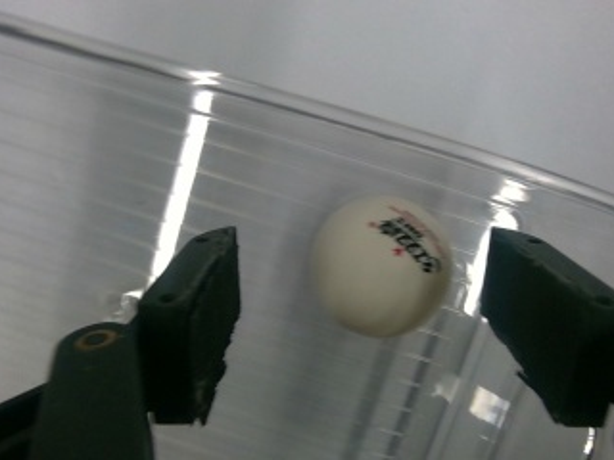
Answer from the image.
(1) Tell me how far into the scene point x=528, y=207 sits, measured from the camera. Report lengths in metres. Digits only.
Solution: 0.142
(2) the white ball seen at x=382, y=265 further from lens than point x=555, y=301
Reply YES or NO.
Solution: YES
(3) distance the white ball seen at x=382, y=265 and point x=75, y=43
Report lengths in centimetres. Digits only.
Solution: 13.3
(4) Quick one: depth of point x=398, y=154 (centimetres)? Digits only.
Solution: 14.4
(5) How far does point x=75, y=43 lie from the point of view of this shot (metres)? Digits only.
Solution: 0.151
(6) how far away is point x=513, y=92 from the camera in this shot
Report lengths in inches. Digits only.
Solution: 5.4
